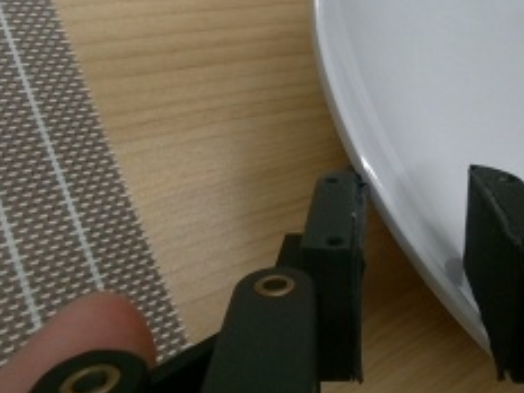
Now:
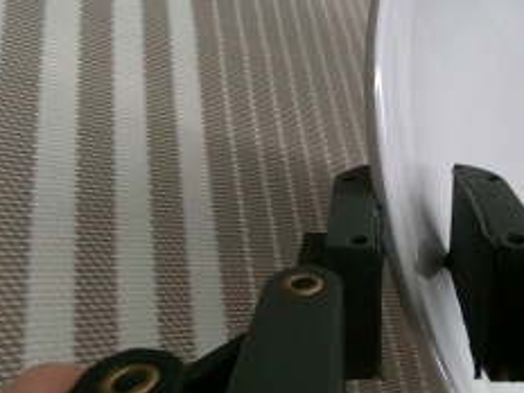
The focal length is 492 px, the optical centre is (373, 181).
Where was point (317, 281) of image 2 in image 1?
on the gripper
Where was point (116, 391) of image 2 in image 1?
on the gripper
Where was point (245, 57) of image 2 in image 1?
out of view
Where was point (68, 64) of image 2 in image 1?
out of view
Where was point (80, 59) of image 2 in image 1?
out of view
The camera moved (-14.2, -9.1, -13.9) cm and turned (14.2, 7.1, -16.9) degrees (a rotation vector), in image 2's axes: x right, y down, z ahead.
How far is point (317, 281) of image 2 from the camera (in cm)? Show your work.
Match in image 1: it moves with the camera, so can't triangulate
Estimated depth ≈ 7.1 cm
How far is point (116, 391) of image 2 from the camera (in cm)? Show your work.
Match in image 1: it moves with the camera, so can't triangulate
Estimated depth ≈ 5.5 cm
